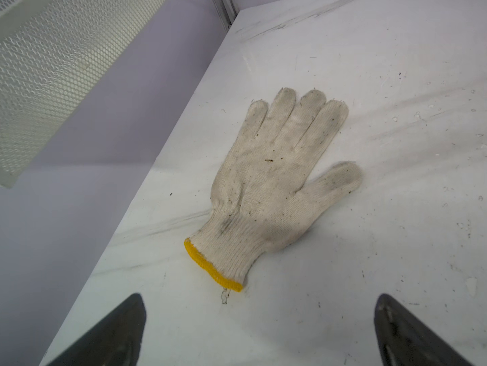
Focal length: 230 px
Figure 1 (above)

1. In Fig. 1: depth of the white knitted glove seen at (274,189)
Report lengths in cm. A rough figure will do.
Approx. 22 centimeters
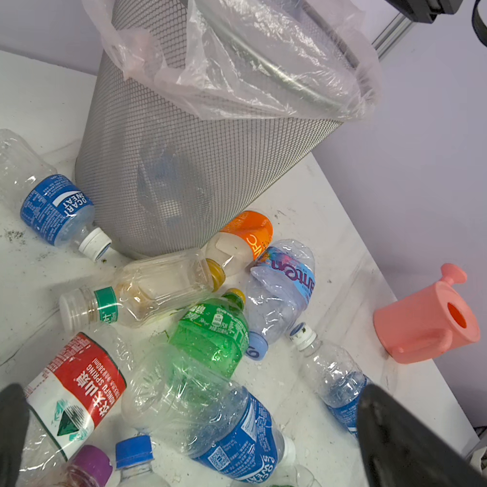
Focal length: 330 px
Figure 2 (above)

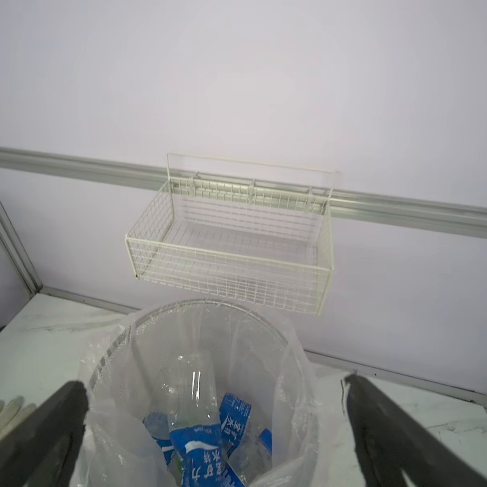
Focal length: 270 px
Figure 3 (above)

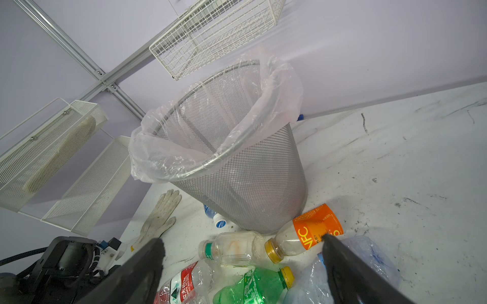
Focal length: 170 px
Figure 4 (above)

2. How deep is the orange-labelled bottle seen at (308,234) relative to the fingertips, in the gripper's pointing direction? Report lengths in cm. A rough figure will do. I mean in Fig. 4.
Approx. 14 centimeters
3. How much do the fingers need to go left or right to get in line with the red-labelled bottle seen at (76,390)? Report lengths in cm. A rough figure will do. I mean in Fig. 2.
Left by 9 centimeters
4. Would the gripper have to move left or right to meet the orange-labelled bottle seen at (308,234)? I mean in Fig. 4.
Right
